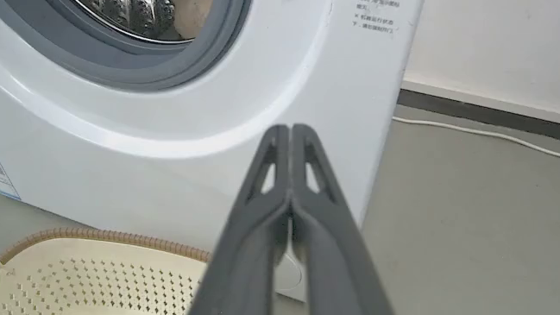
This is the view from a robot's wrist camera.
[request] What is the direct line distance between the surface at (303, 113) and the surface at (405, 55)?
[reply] 4.1 inches
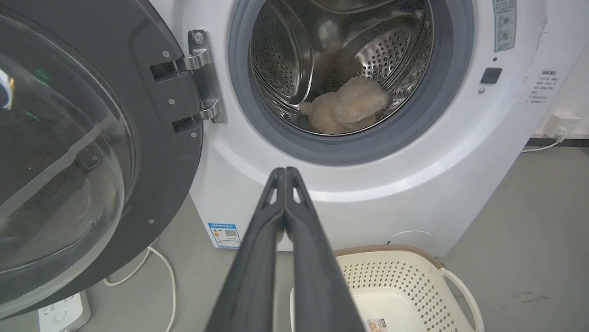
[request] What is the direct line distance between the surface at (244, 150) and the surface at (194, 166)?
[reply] 3.9 inches
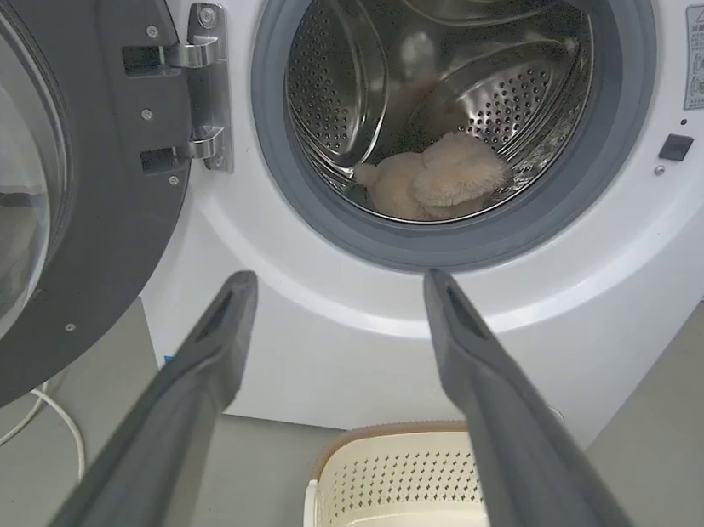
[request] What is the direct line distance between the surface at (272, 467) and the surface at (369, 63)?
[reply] 25.2 inches
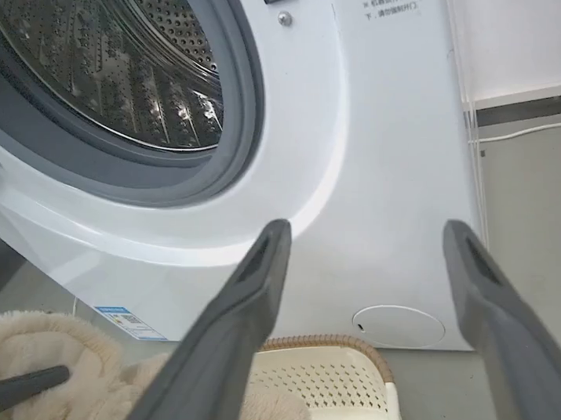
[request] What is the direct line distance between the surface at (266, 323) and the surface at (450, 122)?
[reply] 8.2 inches
